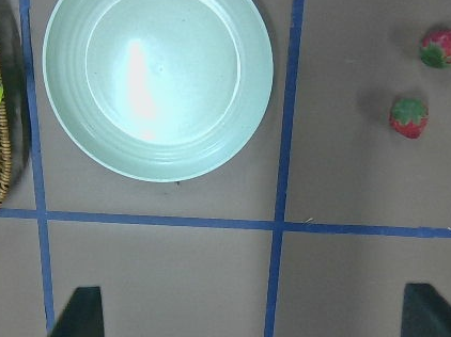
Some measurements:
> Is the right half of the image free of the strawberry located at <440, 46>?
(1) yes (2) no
(2)
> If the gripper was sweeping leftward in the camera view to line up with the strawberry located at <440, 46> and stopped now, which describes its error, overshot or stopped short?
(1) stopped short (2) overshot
(2)
